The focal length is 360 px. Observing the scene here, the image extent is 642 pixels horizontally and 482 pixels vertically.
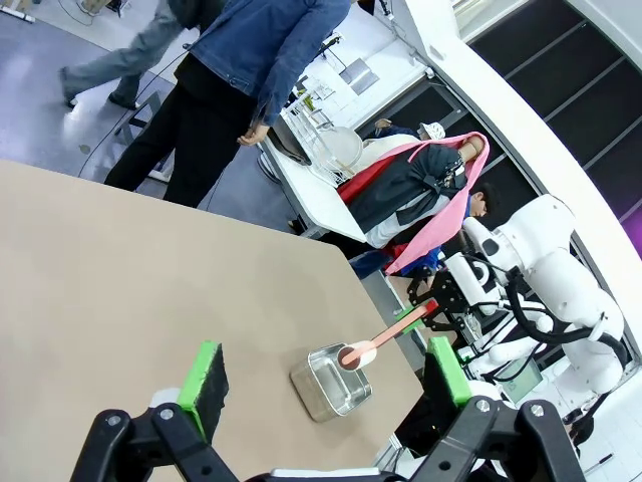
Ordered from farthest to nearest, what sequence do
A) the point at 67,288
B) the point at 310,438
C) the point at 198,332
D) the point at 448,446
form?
the point at 310,438 > the point at 198,332 > the point at 67,288 > the point at 448,446

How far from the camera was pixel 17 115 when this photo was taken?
51.05 inches

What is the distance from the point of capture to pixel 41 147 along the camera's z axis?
1375 millimetres

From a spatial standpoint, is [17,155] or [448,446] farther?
[17,155]

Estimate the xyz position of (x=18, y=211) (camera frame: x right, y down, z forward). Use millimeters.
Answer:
(-374, -44, 340)

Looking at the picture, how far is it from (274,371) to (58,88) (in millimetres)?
2211

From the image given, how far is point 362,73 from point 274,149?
410.0 centimetres

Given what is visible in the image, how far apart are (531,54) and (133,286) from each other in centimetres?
497.7

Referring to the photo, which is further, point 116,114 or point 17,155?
point 116,114

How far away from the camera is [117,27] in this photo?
243.6 centimetres

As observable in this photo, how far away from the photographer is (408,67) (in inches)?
183.23

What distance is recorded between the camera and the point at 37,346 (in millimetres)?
282

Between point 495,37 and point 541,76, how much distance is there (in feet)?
2.797

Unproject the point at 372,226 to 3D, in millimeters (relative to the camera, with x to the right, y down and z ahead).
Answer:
(304, -116, 2101)

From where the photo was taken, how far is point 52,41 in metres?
1.810

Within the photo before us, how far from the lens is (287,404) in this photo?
56.0 centimetres

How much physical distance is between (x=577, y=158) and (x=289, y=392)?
425.6cm

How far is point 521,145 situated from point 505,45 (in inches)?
56.03

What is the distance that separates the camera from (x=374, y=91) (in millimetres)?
4912

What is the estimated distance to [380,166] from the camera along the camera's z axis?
82.12 inches

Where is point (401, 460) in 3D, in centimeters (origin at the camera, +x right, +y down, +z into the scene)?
(25.0, 65.7, 97.0)

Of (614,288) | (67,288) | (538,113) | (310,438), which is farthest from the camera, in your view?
(538,113)

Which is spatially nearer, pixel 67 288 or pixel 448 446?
pixel 448 446
